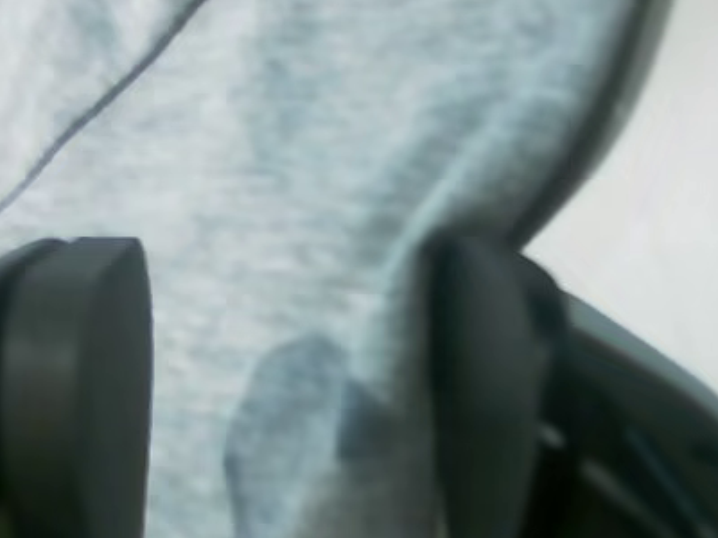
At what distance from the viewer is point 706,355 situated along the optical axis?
0.364ft

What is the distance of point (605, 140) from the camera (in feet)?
0.386

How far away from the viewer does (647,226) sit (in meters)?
0.118

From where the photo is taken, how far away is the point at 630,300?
0.384ft
